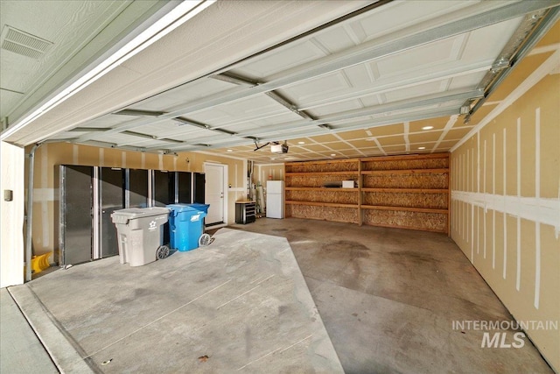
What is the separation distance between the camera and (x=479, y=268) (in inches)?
127

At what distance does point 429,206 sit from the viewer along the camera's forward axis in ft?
20.5

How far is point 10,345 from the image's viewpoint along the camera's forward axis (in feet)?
5.74

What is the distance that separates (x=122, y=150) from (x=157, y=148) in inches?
27.2

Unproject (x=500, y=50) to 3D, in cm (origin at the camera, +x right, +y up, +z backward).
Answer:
(146, 90, -135)

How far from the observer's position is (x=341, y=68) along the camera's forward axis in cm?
142

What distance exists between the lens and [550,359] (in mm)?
1583

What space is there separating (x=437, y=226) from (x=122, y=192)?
27.0 ft

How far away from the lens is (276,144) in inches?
164

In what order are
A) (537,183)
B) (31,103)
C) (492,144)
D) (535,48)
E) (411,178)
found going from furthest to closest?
(411,178), (492,144), (31,103), (537,183), (535,48)

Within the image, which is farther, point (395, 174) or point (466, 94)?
point (395, 174)

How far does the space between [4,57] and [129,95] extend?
1166 mm

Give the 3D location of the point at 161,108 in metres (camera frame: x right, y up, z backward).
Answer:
(-1.31, 0.87, -2.27)

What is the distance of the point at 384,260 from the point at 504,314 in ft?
5.49

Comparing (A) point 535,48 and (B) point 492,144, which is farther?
(B) point 492,144

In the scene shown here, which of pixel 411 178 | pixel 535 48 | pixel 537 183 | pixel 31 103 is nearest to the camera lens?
pixel 535 48

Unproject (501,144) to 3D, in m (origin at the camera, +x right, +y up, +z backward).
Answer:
(2.72, 0.53, -2.51)

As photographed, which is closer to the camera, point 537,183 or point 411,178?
point 537,183

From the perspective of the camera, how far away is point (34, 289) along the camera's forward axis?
2.72m

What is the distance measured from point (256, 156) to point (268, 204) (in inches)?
96.7

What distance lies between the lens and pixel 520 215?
207cm

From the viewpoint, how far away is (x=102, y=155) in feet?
13.8

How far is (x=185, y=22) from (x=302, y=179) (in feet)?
25.7
